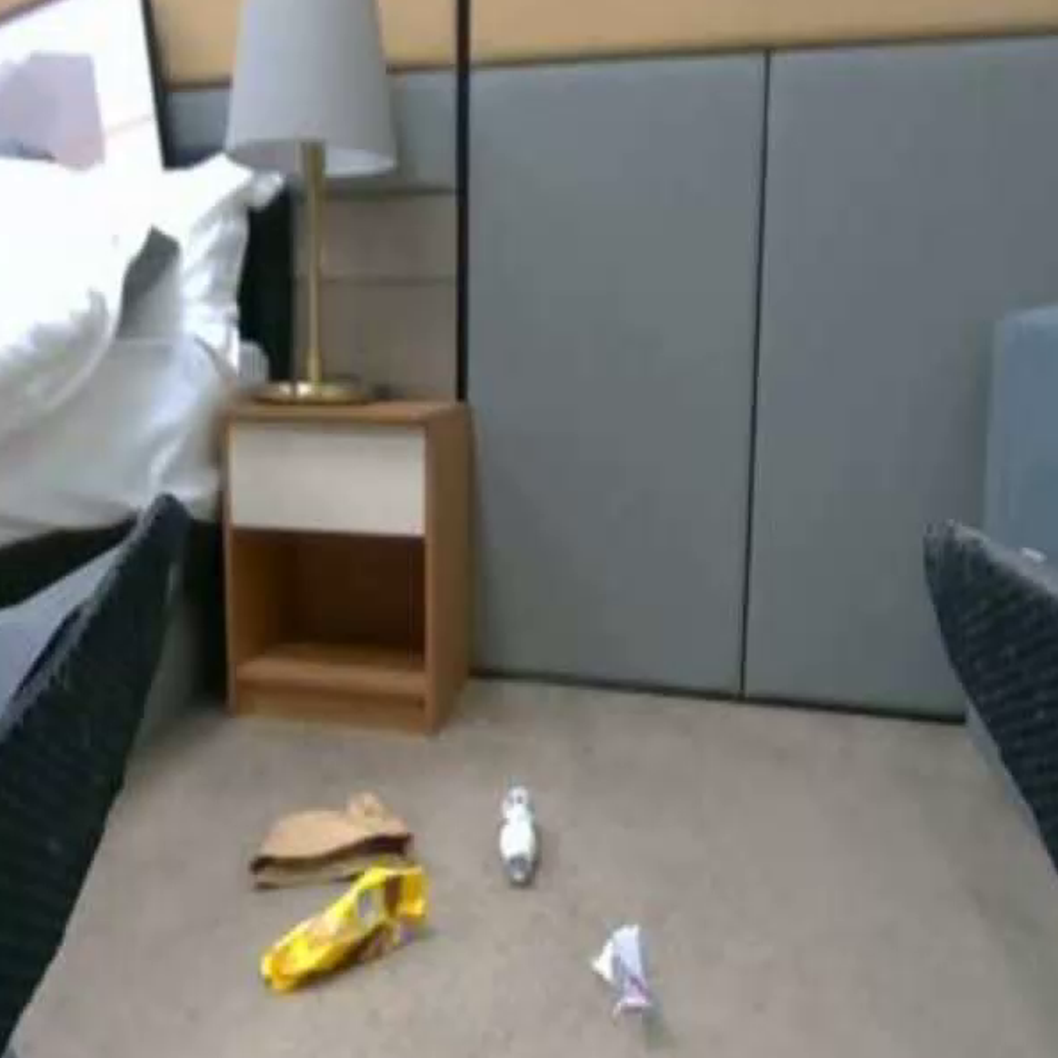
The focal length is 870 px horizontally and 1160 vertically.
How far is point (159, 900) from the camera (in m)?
1.05
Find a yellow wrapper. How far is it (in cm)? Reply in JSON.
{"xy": [377, 914], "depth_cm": 95.0}
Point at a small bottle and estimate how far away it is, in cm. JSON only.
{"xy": [520, 840], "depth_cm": 110.9}
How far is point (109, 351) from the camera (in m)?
1.24
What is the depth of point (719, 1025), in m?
0.88
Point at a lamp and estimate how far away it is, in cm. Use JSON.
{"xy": [312, 93], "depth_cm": 143.0}
